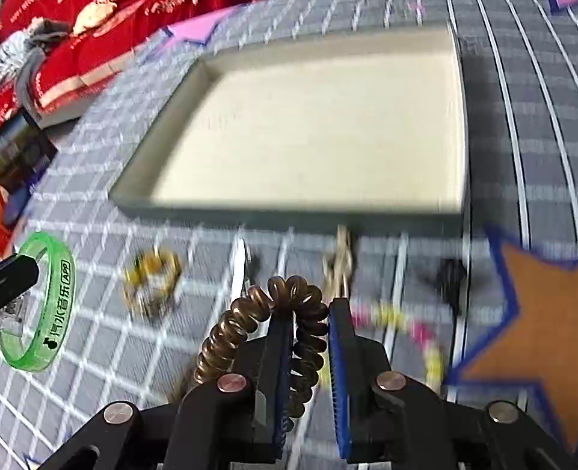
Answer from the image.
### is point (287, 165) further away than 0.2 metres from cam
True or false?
true

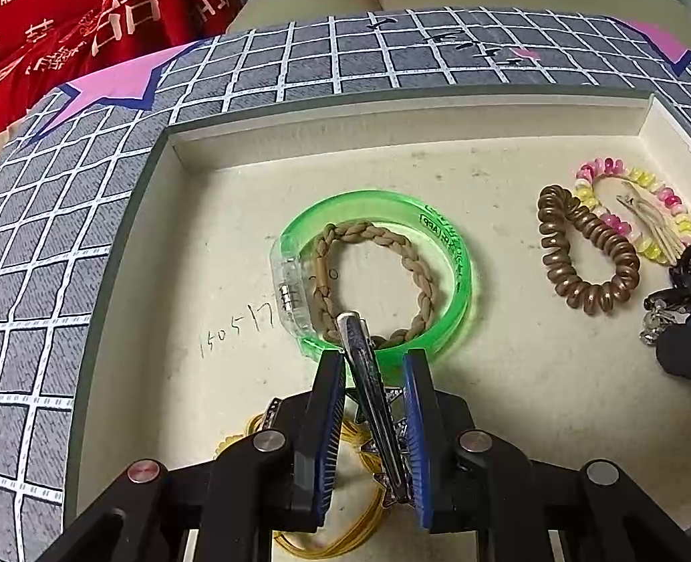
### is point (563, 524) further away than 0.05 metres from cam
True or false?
true

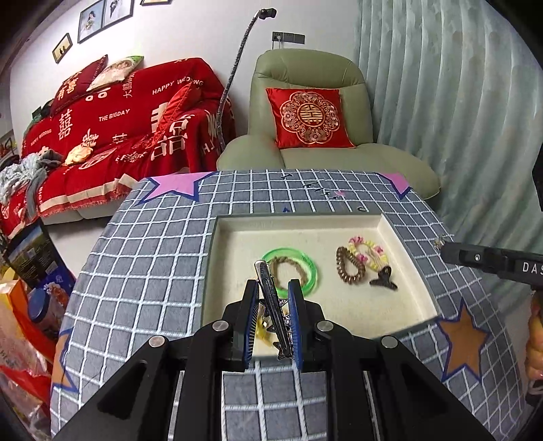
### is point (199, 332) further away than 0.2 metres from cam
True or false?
false

